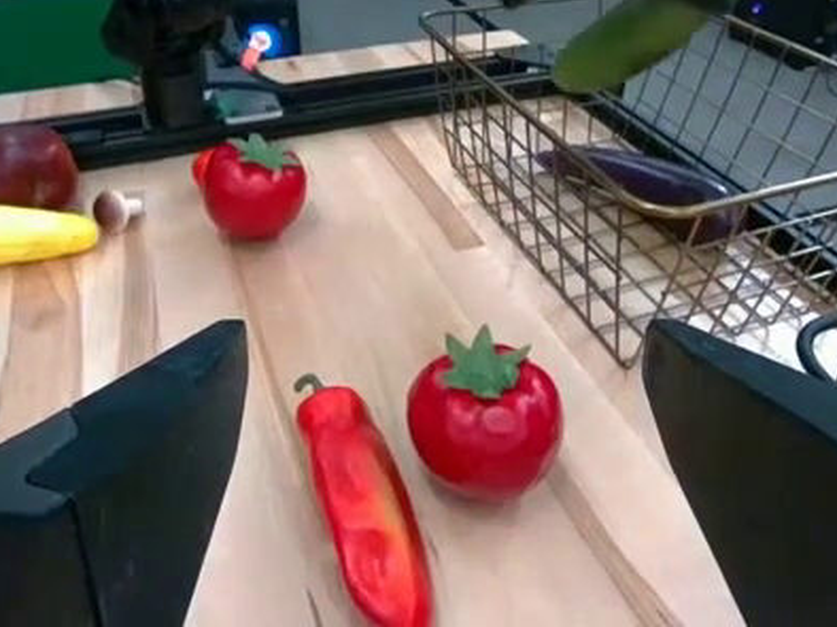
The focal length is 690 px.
Query: Quick one: is the tomato seen at <483, 404> under 100 millimetres wide? Answer yes or no.
Result: Yes.
Query: In terms of depth, which comes first from the camera: the pepper seen at <355, 479> or the green cucumber seen at <653, 22>?
Result: The pepper.
Query: Depth of the tomato seen at <483, 404> from the viewer? Use mm. No need to be exact. Spell it out.
Result: Two hundred eighty-seven millimetres.
